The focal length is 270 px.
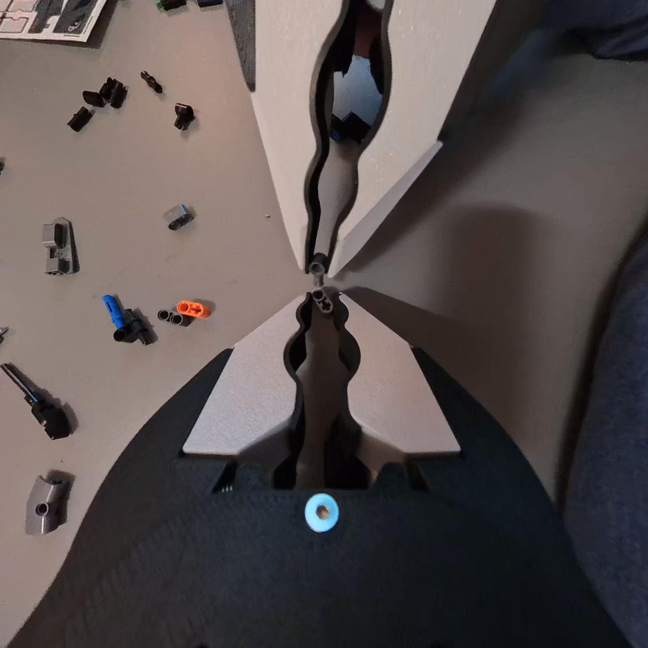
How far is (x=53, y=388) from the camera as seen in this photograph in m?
0.15

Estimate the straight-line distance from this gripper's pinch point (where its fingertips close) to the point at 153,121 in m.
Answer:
0.16

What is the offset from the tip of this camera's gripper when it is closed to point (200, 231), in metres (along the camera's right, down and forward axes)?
(-0.075, -0.040, 0.013)

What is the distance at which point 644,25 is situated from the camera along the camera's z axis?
0.15 metres

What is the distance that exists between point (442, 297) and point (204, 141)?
176 mm

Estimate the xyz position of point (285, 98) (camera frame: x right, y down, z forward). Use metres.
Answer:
(-0.012, -0.071, 0.085)

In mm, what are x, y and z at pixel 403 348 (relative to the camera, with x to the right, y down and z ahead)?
(28, 8, 94)

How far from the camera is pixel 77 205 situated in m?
0.17

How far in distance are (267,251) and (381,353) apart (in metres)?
0.10

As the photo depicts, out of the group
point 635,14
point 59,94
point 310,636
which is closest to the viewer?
point 310,636

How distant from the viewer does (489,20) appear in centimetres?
6.9

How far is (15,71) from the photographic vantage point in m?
0.19

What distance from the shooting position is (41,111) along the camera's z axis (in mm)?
184

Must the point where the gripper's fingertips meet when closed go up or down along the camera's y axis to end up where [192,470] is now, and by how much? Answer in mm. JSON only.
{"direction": "down", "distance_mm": 47}

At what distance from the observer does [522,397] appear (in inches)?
5.53

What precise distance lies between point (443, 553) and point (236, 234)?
0.546 ft

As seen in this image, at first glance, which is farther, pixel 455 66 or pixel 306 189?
pixel 306 189

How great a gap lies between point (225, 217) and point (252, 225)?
0.02m

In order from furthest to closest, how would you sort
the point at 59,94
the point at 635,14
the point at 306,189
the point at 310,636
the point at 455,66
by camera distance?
the point at 59,94
the point at 635,14
the point at 306,189
the point at 455,66
the point at 310,636

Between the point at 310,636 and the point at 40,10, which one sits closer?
the point at 310,636

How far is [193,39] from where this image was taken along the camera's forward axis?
0.19 meters

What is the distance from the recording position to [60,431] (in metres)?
0.14

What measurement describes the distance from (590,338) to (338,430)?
0.14m

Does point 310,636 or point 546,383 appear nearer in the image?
point 310,636

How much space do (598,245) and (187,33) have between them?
0.29 m

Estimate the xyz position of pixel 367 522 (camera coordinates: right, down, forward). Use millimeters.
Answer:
(8, 35, 48)

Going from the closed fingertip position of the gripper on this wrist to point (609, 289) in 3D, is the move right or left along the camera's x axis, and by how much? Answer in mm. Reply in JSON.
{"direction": "right", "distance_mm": 153}
